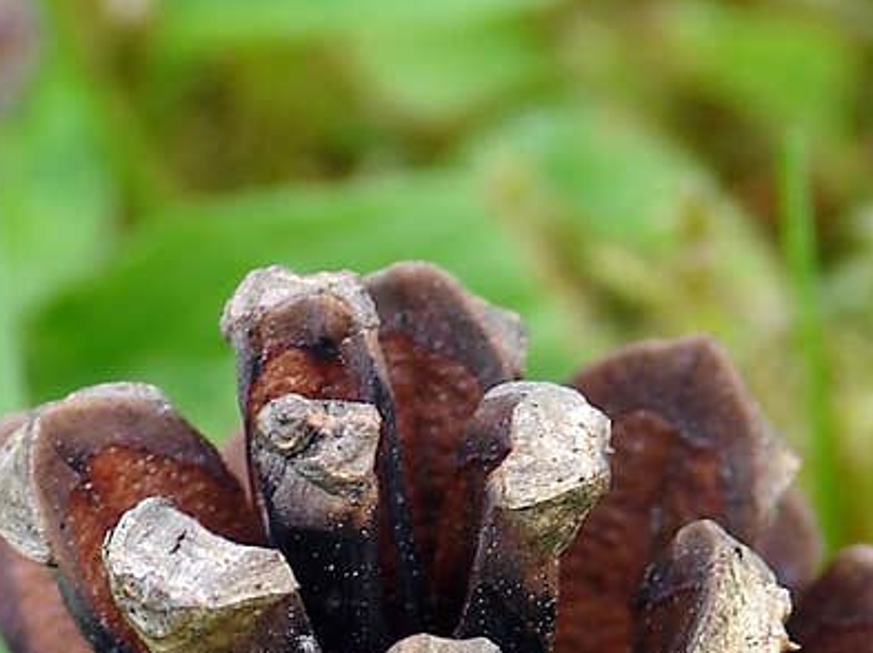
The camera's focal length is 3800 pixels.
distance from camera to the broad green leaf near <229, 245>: 0.189 meters.
